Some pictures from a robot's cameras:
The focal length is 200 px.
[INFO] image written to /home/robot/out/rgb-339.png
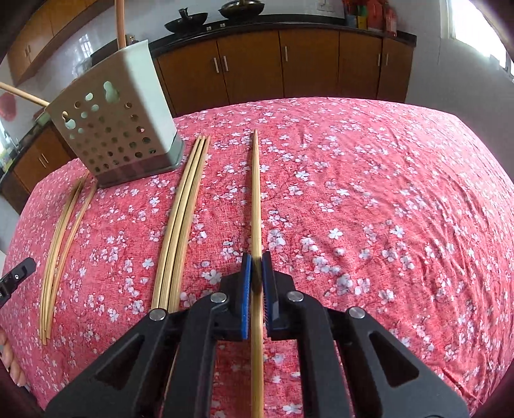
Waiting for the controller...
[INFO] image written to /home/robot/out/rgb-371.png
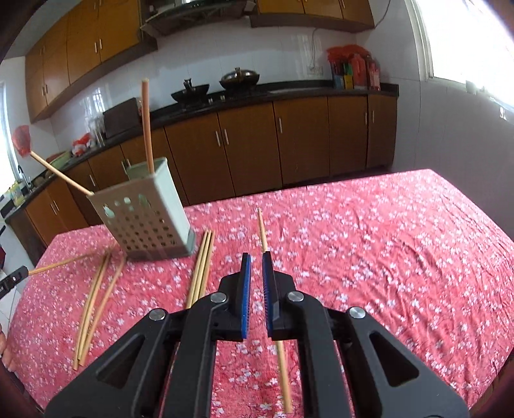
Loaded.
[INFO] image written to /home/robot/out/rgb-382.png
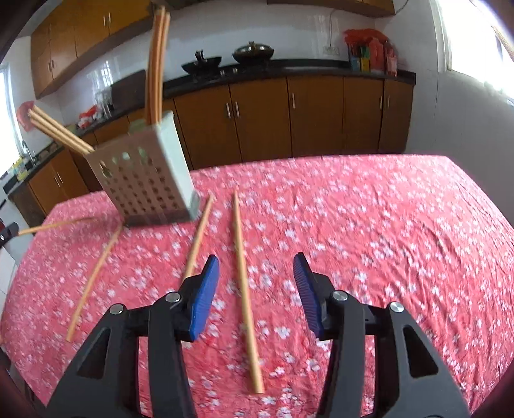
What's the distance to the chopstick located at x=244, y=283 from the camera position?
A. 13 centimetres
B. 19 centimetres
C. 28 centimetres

B

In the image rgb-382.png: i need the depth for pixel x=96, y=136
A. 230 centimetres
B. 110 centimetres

B

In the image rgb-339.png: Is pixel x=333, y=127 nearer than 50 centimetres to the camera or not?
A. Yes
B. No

A

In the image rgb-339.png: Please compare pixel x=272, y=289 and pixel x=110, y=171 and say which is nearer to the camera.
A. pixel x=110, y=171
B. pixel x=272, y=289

B

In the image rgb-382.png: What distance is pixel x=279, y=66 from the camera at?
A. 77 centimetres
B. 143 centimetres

B

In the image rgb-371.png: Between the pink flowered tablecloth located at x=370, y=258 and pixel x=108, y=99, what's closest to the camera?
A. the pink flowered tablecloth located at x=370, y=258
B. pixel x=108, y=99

A

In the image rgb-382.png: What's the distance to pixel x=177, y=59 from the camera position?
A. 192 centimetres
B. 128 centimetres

B

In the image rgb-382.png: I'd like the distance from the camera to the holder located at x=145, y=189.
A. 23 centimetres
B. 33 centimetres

A

